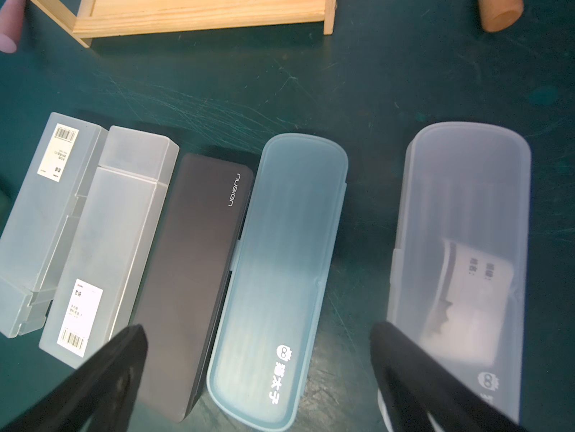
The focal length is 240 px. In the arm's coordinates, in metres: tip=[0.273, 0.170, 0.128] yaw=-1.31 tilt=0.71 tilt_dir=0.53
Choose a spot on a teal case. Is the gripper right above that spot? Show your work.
Teal case: at (280, 263)
Going straight down, the gripper lands at: (282, 303)
Gap right in the picture ≈ -0.001 m
Gap up in the picture ≈ 0.029 m
Picture right, in the arm's axes = (cos(yaw), sin(yaw)) = (cos(-1.31), sin(-1.31)) = (0.258, -0.966)
Picture up, in the arm's axes = (-sin(yaw), cos(yaw)) = (0.966, 0.258)
Move = gap right · picture right + gap up · picture up = -0.001 · (0.258, -0.966) + 0.029 · (0.966, 0.258) = (0.028, 0.008) m
New position = tip + move = (0.273, 0.170) + (0.028, 0.008) = (0.301, 0.178) m
Distance to move = √(0.028² + 0.008²) = 0.029 m
Lined up (within 0.02 m)? 0.029 ≥ 0.02, so no
